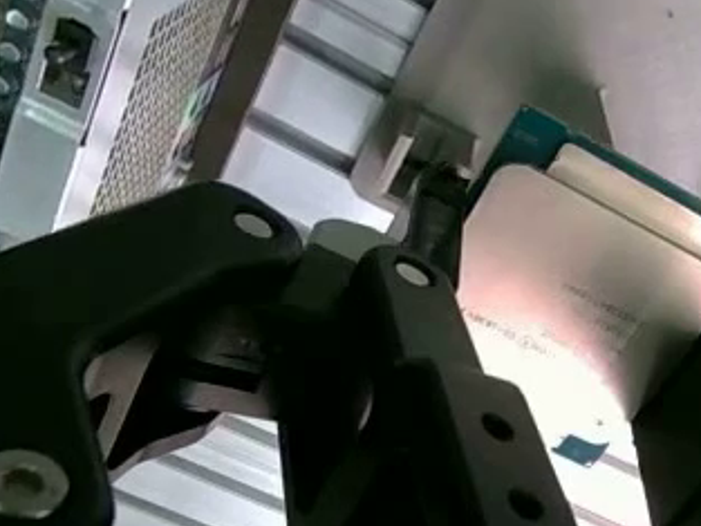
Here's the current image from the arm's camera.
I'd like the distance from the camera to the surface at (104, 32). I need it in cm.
approximately 21.2 centimeters
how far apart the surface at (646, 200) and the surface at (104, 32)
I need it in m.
approximately 0.129 meters
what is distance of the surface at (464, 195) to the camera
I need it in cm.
approximately 15.2 centimeters
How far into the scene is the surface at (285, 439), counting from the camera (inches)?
approximately 4.4 inches
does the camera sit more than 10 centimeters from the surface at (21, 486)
no
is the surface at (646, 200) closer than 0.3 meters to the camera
yes
